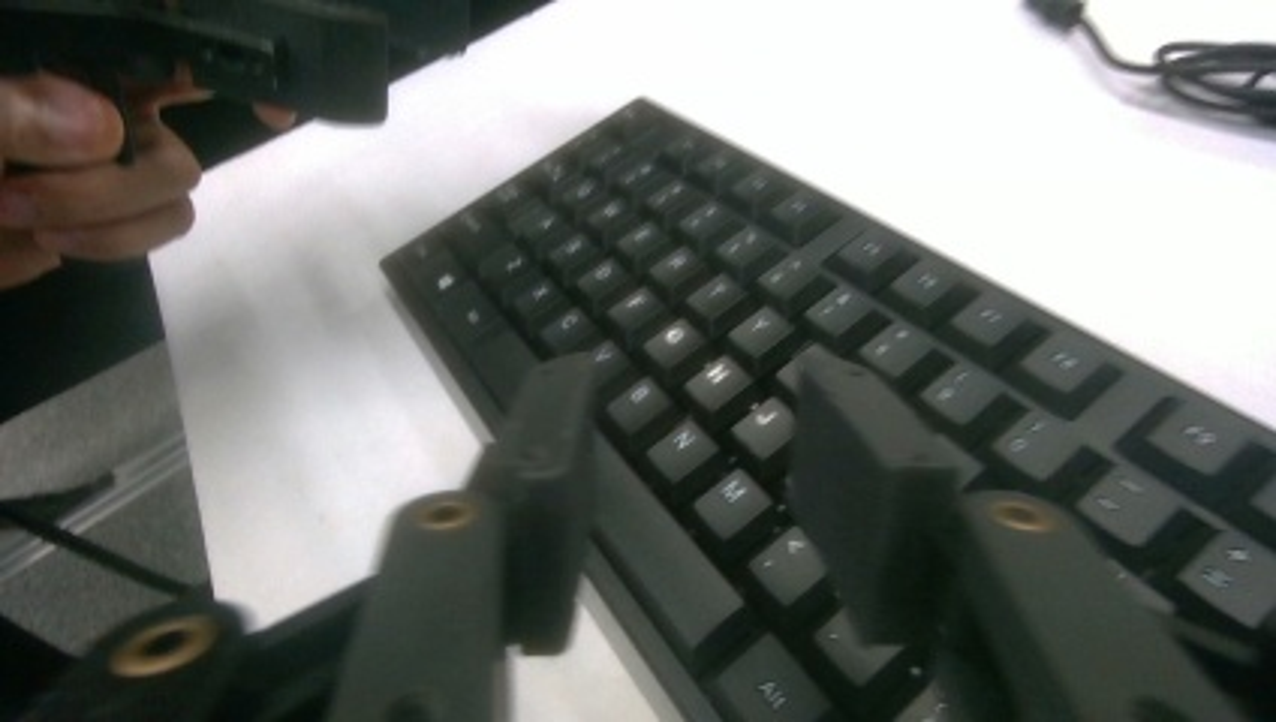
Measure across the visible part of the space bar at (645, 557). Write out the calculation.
True size: about 1.6 cm
Endpoints: (624, 574), (682, 530)
Size in the image = sqrt((682 - 624)^2 + (574 - 530)^2) = 73 px
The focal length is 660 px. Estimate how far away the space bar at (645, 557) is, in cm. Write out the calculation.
Distance = focal length * true size / size in the image = 660 * 1.6 / 73 = 14.5 cm
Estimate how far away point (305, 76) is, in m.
0.135
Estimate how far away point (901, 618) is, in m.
0.075
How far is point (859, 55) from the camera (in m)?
0.282
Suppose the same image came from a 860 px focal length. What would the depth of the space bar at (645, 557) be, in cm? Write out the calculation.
Distance = focal length * true size / size in the image = 860 * 1.6 / 73 = 18.8 cm
